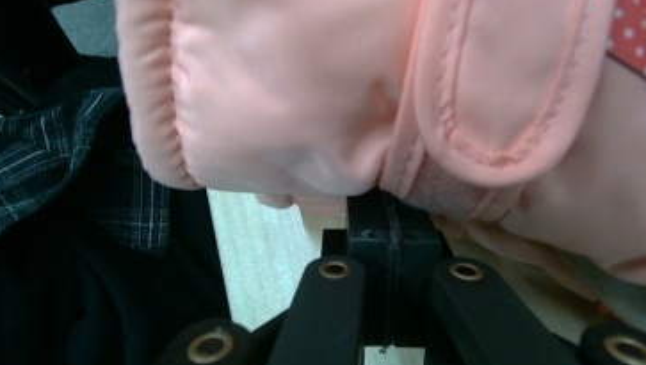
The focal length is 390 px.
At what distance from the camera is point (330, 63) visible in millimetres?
71

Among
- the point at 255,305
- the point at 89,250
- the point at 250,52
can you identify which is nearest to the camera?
the point at 250,52

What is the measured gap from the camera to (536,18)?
0.061 m

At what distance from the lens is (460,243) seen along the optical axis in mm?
107

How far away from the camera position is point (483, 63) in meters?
0.054

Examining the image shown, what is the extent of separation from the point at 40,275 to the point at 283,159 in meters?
0.216

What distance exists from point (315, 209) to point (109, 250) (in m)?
0.180

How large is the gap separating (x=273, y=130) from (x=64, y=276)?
21.9 cm

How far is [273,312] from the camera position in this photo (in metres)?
0.126

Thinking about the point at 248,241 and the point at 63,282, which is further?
the point at 63,282

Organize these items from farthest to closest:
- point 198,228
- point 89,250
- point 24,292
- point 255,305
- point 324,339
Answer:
point 198,228
point 89,250
point 24,292
point 255,305
point 324,339

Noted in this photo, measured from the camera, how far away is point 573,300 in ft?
0.370

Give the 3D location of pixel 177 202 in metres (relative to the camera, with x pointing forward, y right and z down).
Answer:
(0.272, -0.100, 0.013)

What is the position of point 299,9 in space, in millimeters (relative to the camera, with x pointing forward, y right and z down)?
(71, -4, -32)

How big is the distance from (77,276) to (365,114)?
0.758 feet

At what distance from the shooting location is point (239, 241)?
0.457ft

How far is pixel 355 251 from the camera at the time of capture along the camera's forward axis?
0.247 feet

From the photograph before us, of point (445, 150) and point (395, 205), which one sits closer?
point (445, 150)

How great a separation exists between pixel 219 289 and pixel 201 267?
2.0 cm

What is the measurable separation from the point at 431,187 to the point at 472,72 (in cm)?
2.4

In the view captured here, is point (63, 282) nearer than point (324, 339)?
No

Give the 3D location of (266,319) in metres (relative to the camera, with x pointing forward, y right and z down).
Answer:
(0.126, -0.018, 0.044)

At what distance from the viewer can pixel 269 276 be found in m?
0.131
